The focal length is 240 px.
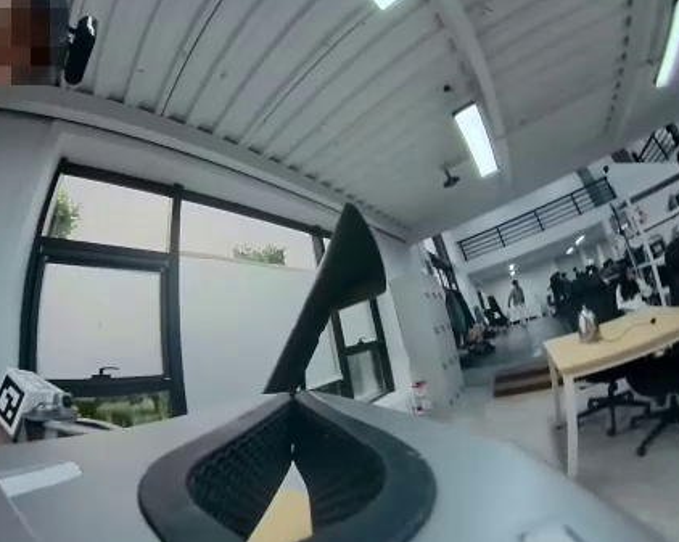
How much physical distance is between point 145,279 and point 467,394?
13.059ft

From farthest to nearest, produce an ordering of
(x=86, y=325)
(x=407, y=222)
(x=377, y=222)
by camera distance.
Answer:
(x=407, y=222) → (x=377, y=222) → (x=86, y=325)

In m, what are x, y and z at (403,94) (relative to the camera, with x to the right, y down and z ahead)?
(0.557, -1.413, 1.725)

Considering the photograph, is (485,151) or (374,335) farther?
(374,335)

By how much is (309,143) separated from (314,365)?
208.0cm

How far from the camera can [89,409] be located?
796 mm

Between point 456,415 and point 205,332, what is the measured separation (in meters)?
2.835

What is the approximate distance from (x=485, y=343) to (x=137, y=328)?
18.392ft

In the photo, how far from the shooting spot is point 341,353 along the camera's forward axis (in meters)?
2.516

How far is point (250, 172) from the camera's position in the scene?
192.2cm

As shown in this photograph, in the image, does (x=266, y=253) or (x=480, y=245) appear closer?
(x=266, y=253)

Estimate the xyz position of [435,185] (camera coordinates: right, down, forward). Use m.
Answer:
(1.305, -1.132, 3.157)

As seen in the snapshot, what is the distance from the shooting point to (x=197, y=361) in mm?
1424

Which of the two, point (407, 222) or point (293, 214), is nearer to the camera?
point (293, 214)

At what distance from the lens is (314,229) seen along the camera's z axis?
9.511 ft

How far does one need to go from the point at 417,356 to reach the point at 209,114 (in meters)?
3.200

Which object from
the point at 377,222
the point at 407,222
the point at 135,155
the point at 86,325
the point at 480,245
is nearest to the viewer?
the point at 86,325

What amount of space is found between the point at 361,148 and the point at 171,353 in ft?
7.722

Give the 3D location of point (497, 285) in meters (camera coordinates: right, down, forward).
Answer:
(4.693, 0.411, 6.763)

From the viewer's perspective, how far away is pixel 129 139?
3.796 ft

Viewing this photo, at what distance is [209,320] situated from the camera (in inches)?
62.97

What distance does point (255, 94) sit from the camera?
4.673 feet

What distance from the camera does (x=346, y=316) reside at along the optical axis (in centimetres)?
285.8
